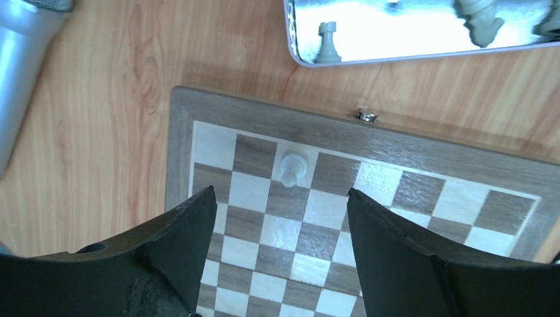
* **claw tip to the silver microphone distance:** 8.2 inches.
